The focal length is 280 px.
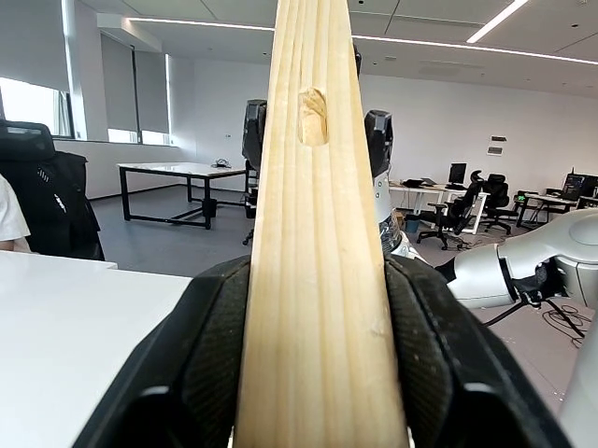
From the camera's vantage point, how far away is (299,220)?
0.095m

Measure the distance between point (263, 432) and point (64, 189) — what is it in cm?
140.4

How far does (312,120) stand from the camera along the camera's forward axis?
0.114 m

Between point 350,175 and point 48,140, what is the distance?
146.3 centimetres

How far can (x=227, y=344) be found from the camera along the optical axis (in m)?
0.068

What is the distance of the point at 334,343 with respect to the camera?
0.242 feet

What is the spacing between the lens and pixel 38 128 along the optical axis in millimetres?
1071

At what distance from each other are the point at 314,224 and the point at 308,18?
0.365 ft

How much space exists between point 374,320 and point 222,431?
0.044 metres

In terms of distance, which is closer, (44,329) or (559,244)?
(559,244)

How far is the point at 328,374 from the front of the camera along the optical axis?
0.234ft

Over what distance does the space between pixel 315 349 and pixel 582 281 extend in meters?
0.323

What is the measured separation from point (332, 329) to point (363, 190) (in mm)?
48

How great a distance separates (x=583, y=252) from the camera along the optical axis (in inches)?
10.42

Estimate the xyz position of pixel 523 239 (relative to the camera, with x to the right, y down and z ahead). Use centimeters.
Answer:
(23.6, -0.4, 31.1)

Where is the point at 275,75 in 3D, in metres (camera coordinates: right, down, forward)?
(-0.015, -0.074, 0.124)

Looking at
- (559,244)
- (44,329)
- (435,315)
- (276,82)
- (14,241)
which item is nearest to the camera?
(435,315)

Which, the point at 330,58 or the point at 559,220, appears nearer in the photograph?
the point at 330,58

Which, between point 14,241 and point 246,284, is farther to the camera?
point 14,241

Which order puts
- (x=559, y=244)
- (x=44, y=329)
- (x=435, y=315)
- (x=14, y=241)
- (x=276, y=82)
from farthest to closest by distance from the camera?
(x=14, y=241) → (x=44, y=329) → (x=559, y=244) → (x=276, y=82) → (x=435, y=315)

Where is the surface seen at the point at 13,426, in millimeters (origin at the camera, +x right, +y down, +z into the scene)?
(-357, 222, 330)

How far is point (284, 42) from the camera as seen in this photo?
13.0cm

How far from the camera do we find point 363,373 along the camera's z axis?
0.071 meters
